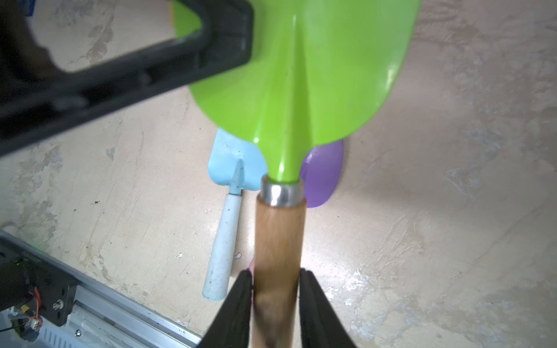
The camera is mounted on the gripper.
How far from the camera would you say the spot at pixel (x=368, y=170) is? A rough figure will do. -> 0.20 meters
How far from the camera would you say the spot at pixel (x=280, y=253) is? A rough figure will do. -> 0.08 meters
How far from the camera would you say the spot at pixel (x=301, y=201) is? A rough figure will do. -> 0.08 meters
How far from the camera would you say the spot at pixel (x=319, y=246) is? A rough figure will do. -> 0.21 meters
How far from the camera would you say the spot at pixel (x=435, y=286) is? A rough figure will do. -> 0.19 meters
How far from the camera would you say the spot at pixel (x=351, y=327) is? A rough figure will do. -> 0.21 meters
